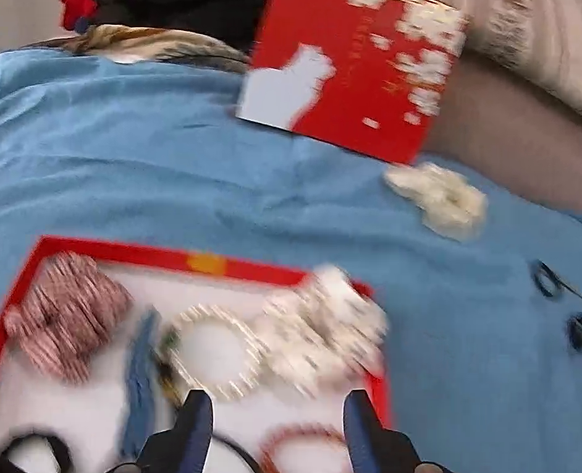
Q: Work out how much farther the spot at pixel (196, 274) lies from the camera than the spot at pixel (321, 340) does. (in cm)
A: 4.2 cm, approximately.
Q: Work out how much farther the spot at pixel (13, 79) lies from the camera than the spot at pixel (106, 454) does. (in cm)
A: 24.0 cm, approximately.
Q: Work out how much farther the spot at pixel (231, 164) lies from the camera than the spot at pixel (472, 439) does. (in cm)
A: 15.5 cm, approximately.
Q: How far does the camera sit from the spot at pixel (424, 25) (cm)?
A: It's roughly 39.8 cm from the lens.
